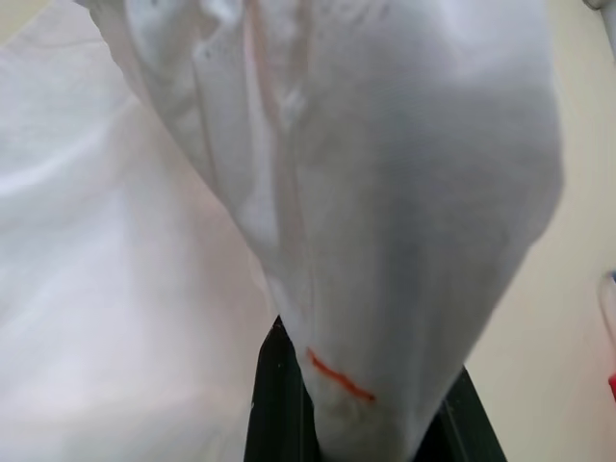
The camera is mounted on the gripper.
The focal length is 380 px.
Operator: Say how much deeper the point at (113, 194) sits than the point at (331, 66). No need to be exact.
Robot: Relative to the camera, the point at (113, 194) is deeper than the point at (331, 66) by 11 centimeters.
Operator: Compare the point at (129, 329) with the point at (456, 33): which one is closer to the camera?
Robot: Of the point at (129, 329) and the point at (456, 33), the shallower in depth is the point at (456, 33).
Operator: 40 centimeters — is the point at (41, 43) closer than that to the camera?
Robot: Yes.
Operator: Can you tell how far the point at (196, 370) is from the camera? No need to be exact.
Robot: Judging by eye, the point at (196, 370) is 17 centimeters from the camera.
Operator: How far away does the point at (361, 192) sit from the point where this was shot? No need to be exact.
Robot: In this image, the depth of the point at (361, 192) is roughly 6 centimeters.
